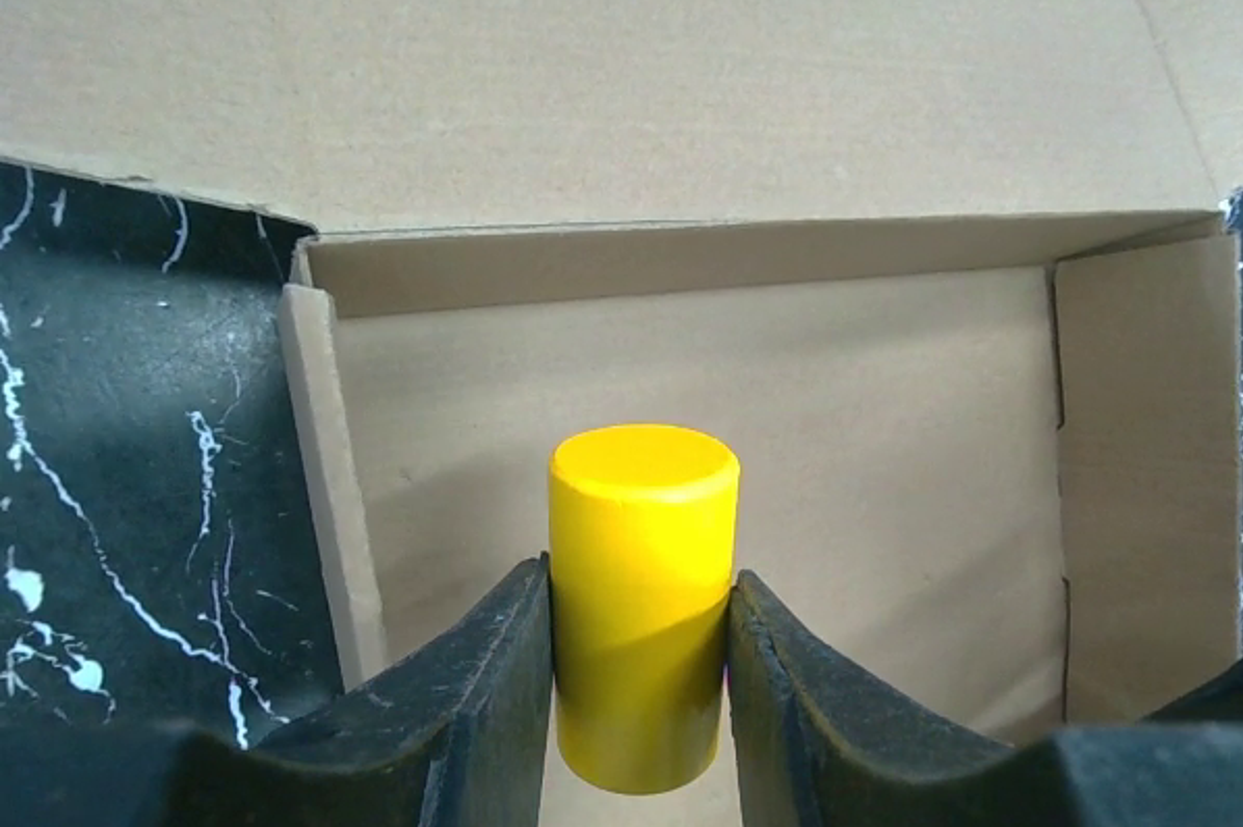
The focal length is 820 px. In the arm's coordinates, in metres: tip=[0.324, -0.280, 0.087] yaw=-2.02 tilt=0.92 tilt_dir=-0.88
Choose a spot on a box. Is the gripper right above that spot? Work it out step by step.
Box: pixel (884, 233)
Where the gripper would land: (640, 586)
Gap right in the image ≈ 0.077 m
Gap up in the image ≈ 0.076 m
Image right, in the arm's axes = (cos(yaw), sin(yaw)) = (cos(-2.02), sin(-2.02)) = (-0.434, -0.901)
Image up, in the arm's axes = (-sin(yaw), cos(yaw)) = (0.901, -0.434)
Move = gap right × image right + gap up × image up = 0.077 × (-0.434, -0.901) + 0.076 × (0.901, -0.434) = (0.035, -0.102) m
Target = tip + move = (0.324, -0.280) + (0.035, -0.102) = (0.359, -0.382) m
Length of the move = √(0.035² + (-0.102)²) = 0.108 m
Lined up (within 0.02 m)? 0.108 ≥ 0.02, so no
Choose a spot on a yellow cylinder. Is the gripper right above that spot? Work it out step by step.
Yellow cylinder: pixel (645, 497)
Where the gripper would land: (640, 586)
Gap right in the image ≈ -0.013 m
Gap up in the image ≈ 0.018 m
Image right, in the arm's axes = (cos(yaw), sin(yaw)) = (cos(-2.02), sin(-2.02)) = (-0.434, -0.901)
Image up, in the arm's axes = (-sin(yaw), cos(yaw)) = (0.901, -0.434)
Move = gap right × image right + gap up × image up = -0.013 × (-0.434, -0.901) + 0.018 × (0.901, -0.434) = (0.022, 0.004) m
Target = tip + move = (0.324, -0.280) + (0.022, 0.004) = (0.346, -0.276) m
Length of the move = √(0.022² + 0.004²) = 0.022 m
Lined up (within 0.02 m)? 0.022 ≥ 0.02, so no
